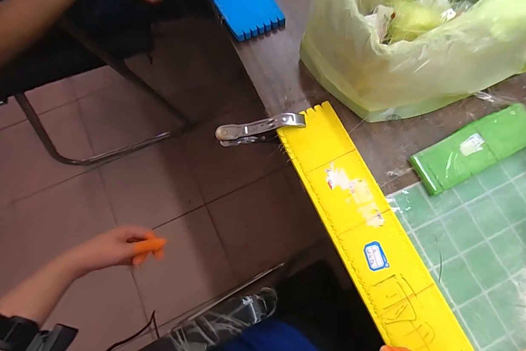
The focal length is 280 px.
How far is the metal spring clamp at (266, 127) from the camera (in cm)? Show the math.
Edge pixels: (217, 139), (305, 121)
Actual span ~ 12.1 cm
Span in the image = sqrt((305 - 217)**2 + (139 - 121)**2) = 90 px
Distance = focal length * actual span / span in the image = 280 * 12.1 / 90 = 37.6 cm
